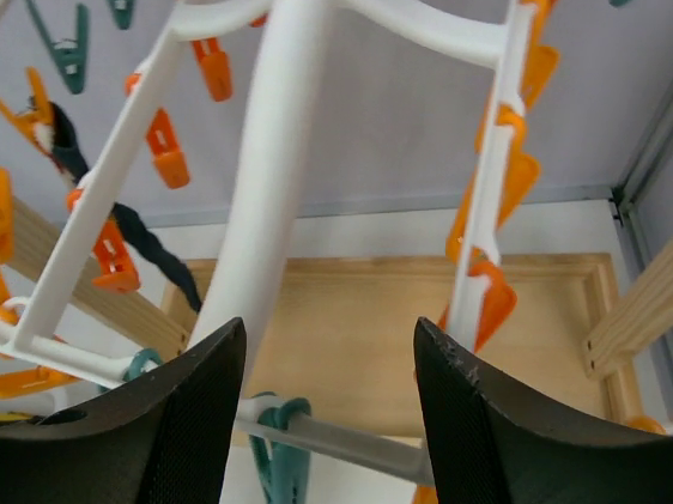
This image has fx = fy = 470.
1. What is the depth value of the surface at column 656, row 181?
60.5 centimetres
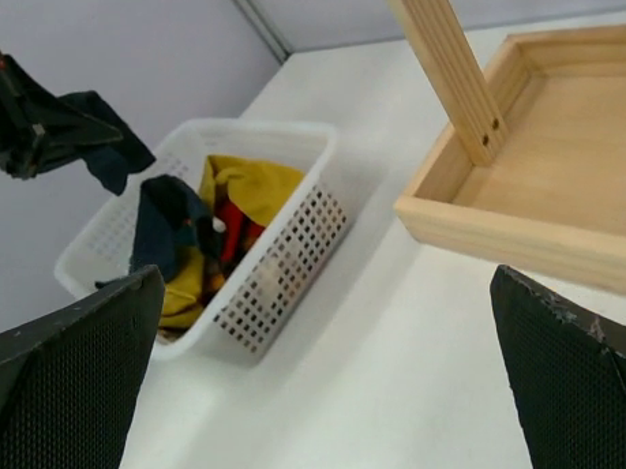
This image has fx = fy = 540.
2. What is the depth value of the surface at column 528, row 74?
53.1 centimetres
